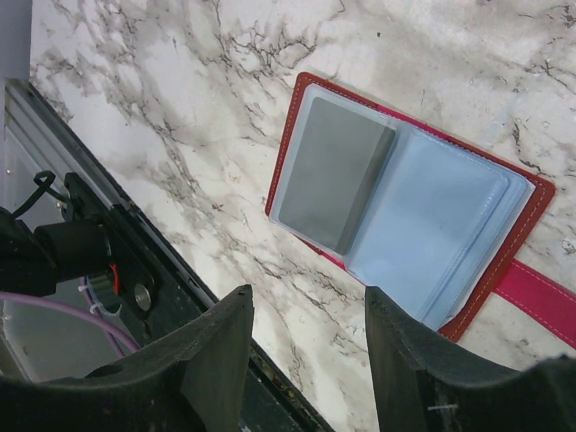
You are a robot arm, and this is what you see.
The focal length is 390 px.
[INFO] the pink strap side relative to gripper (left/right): right
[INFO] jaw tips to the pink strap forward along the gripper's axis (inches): 0.5
